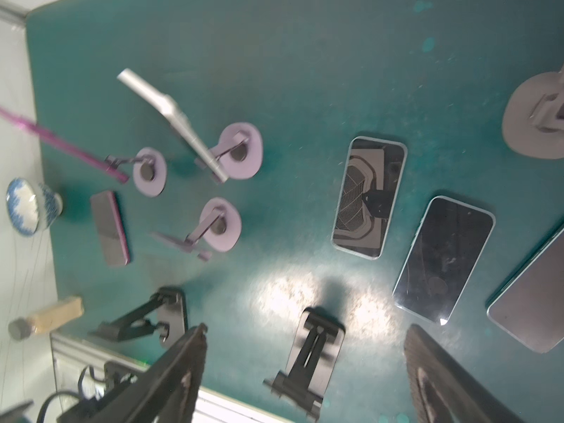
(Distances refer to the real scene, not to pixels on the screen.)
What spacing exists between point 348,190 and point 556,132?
9.02 inches

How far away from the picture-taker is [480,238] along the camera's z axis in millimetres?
265

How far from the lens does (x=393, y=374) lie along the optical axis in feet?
1.084

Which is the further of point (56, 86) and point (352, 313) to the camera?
point (56, 86)

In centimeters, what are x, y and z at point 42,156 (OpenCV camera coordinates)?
(-58.9, -12.7, 63.7)

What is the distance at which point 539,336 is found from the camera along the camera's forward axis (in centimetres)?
25.1

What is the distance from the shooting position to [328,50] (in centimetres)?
32.1

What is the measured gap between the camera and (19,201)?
602 mm

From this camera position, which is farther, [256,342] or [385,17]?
[256,342]

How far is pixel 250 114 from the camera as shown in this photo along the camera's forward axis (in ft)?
1.254

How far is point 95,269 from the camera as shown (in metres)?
0.598

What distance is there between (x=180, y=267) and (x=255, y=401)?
26.7 cm

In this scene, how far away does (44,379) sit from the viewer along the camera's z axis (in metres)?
0.706

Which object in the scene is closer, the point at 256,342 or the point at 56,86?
the point at 256,342

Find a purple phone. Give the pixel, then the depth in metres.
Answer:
(110, 227), 0.547 metres

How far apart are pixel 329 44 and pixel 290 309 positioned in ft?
1.230

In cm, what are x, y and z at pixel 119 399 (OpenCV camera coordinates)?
(-4.2, 4.5, 6.6)

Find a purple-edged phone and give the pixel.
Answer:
(56,141)

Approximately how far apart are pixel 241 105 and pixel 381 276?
12.76 inches
